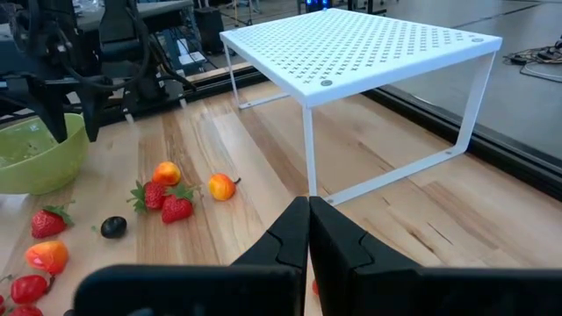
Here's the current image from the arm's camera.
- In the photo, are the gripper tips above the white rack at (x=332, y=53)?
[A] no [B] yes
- [A] no
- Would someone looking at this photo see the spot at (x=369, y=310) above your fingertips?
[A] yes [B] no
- [B] no
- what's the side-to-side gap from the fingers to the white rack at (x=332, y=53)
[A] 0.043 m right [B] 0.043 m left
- [A] 0.043 m right
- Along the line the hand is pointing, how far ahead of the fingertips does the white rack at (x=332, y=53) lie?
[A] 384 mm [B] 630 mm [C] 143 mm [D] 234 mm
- [D] 234 mm
